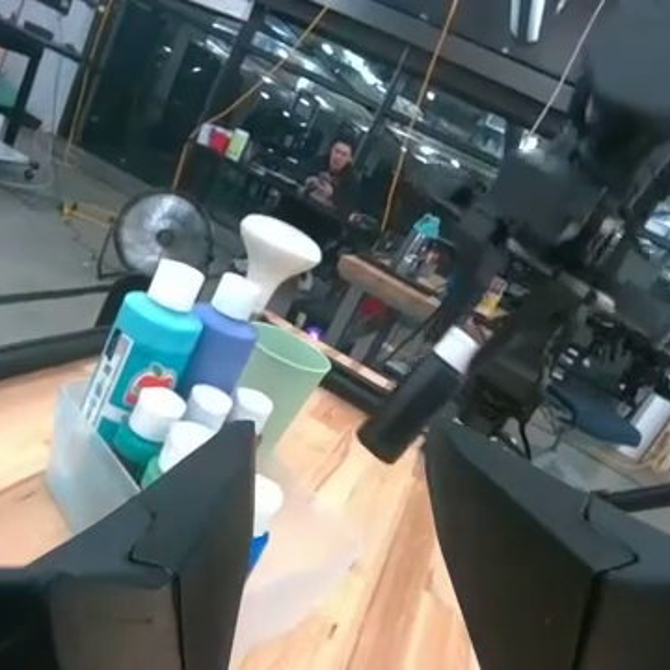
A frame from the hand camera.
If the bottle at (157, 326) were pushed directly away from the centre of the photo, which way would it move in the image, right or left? Left
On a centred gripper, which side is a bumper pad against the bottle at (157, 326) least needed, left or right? Right
